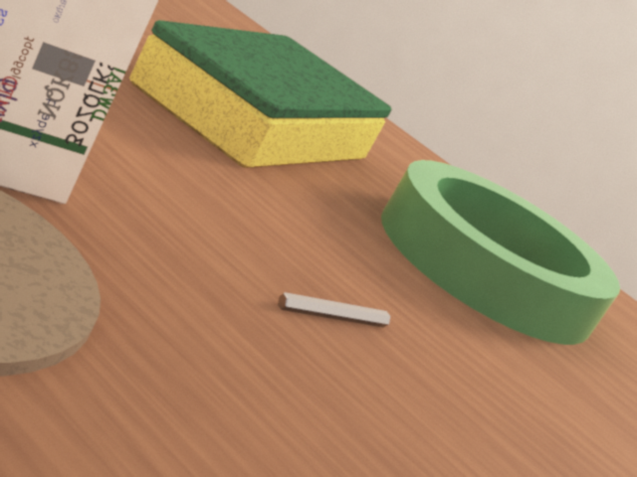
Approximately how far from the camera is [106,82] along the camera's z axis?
0.33 meters

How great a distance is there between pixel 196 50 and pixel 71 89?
0.446ft

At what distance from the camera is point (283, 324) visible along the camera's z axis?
0.35 m

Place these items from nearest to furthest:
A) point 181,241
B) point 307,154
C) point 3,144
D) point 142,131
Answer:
point 3,144, point 181,241, point 142,131, point 307,154

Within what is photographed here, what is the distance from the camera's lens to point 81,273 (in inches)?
11.96

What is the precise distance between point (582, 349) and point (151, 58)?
0.22 meters

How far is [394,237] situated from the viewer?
45.9cm

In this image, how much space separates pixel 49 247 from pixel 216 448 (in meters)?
0.08

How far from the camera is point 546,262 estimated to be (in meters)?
0.51

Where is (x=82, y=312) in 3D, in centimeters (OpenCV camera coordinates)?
(-6.1, 1.9, 28.7)

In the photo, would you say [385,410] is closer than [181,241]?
Yes

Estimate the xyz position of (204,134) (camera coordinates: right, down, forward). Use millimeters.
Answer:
(-47, -43, 456)

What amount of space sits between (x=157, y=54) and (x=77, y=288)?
19.1 centimetres

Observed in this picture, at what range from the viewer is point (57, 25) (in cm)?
31.3

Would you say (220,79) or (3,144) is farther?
(220,79)

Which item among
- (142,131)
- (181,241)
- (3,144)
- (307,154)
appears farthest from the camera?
(307,154)

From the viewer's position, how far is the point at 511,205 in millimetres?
515

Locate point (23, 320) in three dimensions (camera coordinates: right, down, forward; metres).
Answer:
(-0.072, 0.020, 0.270)

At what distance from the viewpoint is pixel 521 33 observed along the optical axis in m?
3.30

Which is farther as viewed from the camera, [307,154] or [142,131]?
[307,154]

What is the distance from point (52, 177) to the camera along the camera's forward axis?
1.107 feet

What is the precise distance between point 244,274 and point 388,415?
0.07 metres

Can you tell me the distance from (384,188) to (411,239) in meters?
0.07
